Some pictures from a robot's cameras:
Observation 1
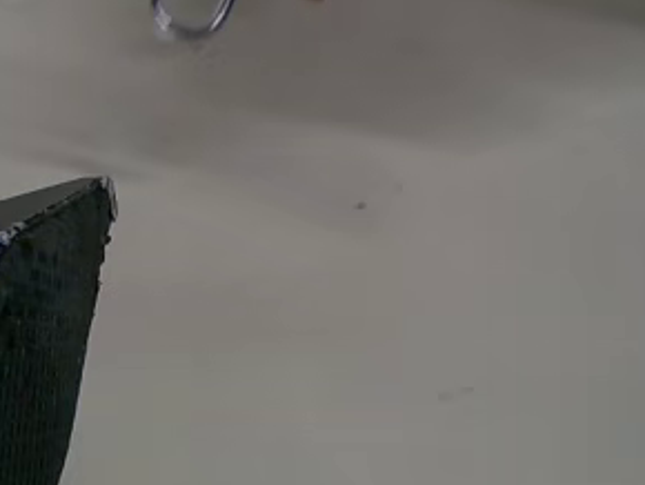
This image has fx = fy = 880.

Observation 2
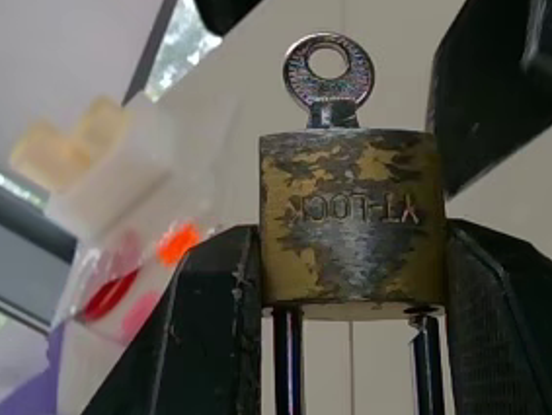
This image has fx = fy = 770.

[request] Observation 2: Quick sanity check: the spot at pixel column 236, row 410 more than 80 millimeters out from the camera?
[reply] Nope.
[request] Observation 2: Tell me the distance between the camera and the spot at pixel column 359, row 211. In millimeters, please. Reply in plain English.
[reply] The spot at pixel column 359, row 211 sits about 97 millimeters away.
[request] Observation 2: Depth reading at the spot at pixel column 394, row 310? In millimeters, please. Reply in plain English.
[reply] Approximately 97 millimeters.
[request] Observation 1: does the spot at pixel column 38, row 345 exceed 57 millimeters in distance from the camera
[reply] Yep.
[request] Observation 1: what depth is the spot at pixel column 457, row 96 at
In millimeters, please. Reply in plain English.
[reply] It's roughly 227 millimeters from the lens.
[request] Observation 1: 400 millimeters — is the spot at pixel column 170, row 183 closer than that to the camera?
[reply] Yep.
